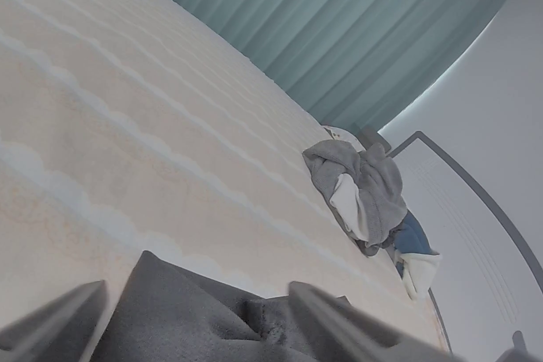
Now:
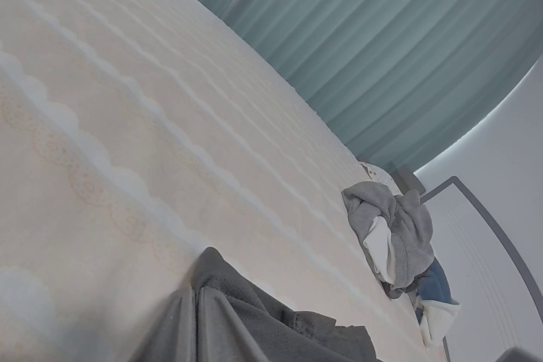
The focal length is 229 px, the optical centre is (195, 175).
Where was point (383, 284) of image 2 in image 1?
[357, 242]
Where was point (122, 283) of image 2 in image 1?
[5, 272]
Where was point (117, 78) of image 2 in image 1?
[22, 52]
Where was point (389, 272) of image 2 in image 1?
[362, 229]
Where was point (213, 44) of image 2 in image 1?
[152, 17]
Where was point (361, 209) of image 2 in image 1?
[324, 168]
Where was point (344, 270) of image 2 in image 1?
[311, 232]
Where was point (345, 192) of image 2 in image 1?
[306, 153]
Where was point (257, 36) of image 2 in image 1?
[207, 11]
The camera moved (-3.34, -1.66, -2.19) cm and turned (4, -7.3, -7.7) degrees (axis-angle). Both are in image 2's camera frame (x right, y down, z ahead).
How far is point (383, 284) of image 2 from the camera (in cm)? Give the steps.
Match in image 1: (357, 242)
Lens distortion: too large to triangulate
Estimated depth ≈ 30.6 cm
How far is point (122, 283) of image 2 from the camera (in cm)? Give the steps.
Match in image 1: (5, 272)
Lens distortion: too large to triangulate
Estimated depth ≈ 9.3 cm
